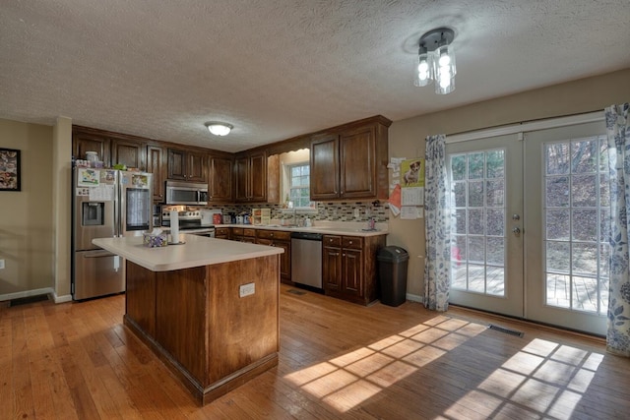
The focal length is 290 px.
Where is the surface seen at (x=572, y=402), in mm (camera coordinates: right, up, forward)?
(1535, -1150, 1757)

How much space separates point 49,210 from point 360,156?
423 cm

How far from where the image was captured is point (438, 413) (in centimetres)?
167

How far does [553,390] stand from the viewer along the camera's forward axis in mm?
1883

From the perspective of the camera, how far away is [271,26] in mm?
1836

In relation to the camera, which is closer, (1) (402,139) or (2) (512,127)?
(2) (512,127)

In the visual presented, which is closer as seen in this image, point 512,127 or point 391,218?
point 512,127

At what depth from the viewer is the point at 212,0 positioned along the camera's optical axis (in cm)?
161

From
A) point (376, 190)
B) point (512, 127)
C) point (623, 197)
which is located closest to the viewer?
point (623, 197)

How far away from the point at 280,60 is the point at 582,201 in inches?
114

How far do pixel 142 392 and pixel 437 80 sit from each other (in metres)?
2.79

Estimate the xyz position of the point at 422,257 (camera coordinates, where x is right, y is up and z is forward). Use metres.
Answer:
(1.31, -0.58, 3.59)

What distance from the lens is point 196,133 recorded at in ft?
14.1

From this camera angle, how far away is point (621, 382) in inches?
76.9

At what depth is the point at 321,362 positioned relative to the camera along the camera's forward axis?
2221 millimetres

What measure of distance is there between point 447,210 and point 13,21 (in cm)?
385

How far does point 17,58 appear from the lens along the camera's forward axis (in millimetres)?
2180

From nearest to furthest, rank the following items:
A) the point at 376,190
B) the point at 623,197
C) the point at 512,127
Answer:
the point at 623,197 < the point at 512,127 < the point at 376,190

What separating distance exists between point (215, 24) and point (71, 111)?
268cm

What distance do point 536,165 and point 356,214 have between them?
7.07 ft

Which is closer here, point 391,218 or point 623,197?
point 623,197

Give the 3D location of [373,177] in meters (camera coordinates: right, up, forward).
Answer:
(0.74, 0.41, 3.72)

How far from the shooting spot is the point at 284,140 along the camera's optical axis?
479 cm
